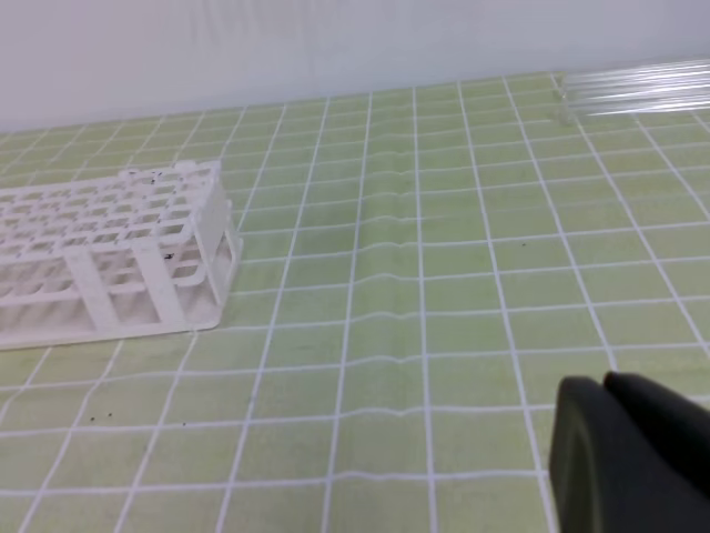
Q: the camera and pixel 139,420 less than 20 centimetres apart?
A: no
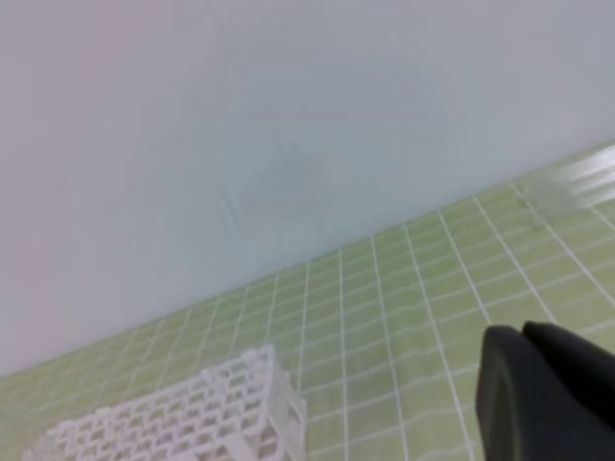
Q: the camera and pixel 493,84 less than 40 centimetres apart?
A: no
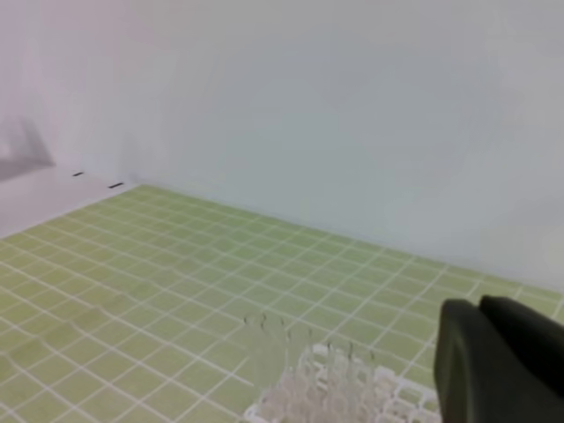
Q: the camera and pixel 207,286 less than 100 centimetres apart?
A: yes
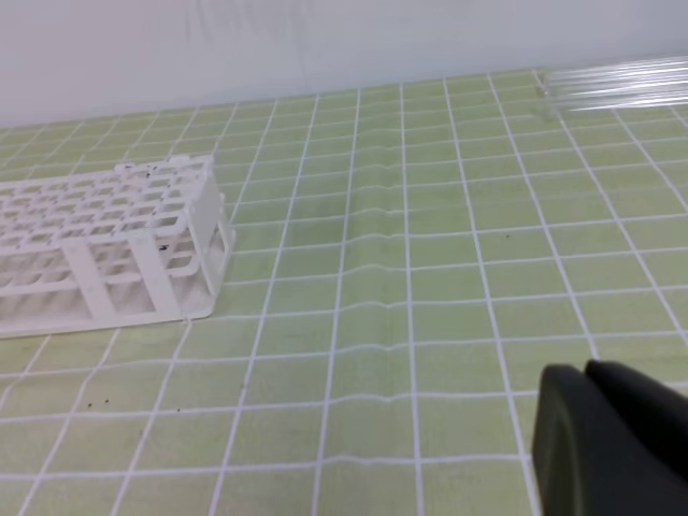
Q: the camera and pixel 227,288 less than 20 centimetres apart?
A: no
